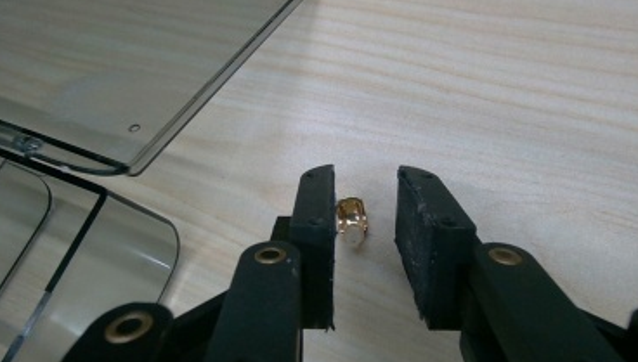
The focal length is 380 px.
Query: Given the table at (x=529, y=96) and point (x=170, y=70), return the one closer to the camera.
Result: table at (x=529, y=96)
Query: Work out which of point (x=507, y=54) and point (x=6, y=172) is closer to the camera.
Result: point (x=507, y=54)
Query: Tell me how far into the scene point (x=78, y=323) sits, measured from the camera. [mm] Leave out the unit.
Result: 131
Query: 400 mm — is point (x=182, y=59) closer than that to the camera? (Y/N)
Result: Y
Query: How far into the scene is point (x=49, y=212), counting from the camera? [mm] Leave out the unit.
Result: 149
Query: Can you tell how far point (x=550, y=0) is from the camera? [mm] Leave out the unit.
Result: 141
